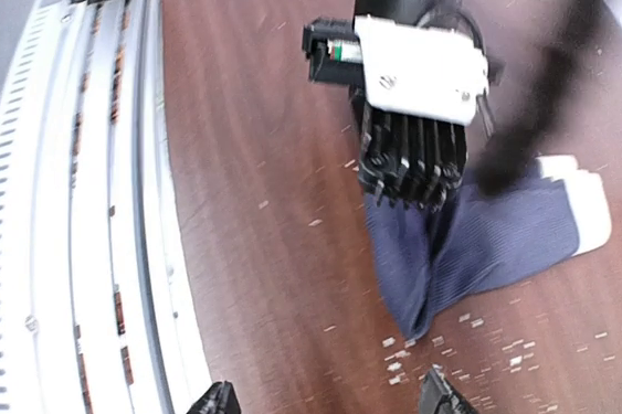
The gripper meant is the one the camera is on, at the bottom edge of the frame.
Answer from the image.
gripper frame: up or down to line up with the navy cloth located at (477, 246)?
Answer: down
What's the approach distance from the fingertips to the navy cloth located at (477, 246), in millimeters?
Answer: 129 mm
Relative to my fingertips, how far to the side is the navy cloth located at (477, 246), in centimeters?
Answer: 9.4 cm to the right
